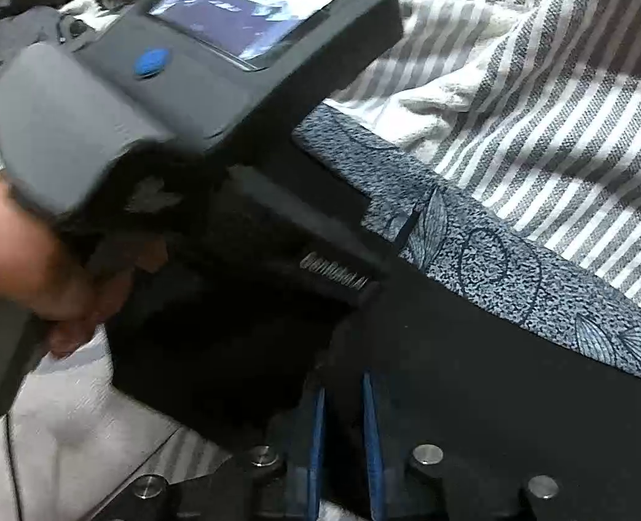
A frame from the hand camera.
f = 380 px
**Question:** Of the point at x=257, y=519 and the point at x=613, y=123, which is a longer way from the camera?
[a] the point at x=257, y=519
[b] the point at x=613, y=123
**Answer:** b

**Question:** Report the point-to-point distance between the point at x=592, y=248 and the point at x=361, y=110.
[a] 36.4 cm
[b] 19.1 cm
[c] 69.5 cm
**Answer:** b

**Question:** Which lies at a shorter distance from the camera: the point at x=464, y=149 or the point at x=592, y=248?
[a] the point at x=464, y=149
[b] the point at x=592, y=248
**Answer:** b

